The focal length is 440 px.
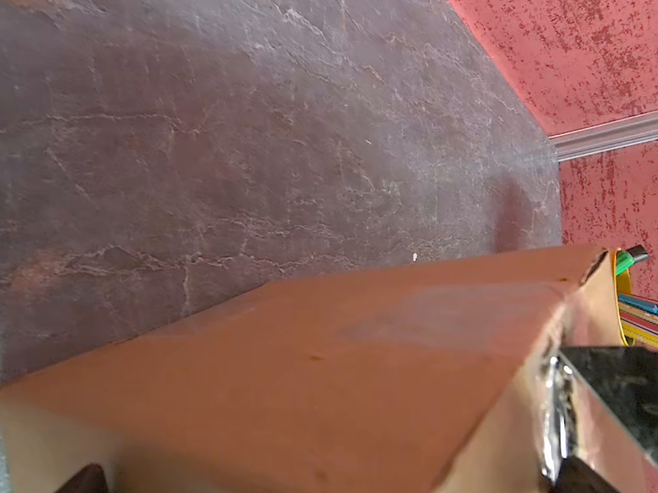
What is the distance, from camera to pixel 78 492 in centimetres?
8.6

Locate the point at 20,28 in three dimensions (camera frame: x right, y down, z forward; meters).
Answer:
(-0.117, -0.078, 0.167)

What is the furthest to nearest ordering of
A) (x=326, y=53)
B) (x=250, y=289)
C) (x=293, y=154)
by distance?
(x=326, y=53) > (x=293, y=154) > (x=250, y=289)

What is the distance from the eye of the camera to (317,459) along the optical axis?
0.07m

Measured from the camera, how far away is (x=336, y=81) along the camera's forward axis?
1.028ft

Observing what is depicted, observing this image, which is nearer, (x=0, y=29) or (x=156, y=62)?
(x=0, y=29)

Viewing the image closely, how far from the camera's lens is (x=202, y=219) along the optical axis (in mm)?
220

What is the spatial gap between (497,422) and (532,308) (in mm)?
45

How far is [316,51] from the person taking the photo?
29.9 centimetres

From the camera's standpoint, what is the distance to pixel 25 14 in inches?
6.67

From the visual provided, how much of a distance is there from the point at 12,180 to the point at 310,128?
170 millimetres

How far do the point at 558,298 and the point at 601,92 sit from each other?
2.282ft

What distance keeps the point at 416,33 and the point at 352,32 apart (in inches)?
4.22

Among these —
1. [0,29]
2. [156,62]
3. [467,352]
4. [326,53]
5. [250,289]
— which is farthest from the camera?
[326,53]

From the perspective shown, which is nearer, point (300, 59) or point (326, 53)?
point (300, 59)

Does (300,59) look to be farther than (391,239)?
No

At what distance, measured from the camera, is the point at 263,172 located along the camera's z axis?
0.829 ft

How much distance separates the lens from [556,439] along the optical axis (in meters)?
0.09

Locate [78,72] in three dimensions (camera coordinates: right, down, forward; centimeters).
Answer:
(-10.3, -6.7, 18.2)

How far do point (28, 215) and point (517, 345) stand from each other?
0.553 ft

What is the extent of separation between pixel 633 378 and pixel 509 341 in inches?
1.34

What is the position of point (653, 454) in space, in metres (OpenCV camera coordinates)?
(0.070, 0.042, 0.096)

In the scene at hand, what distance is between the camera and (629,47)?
56.6cm
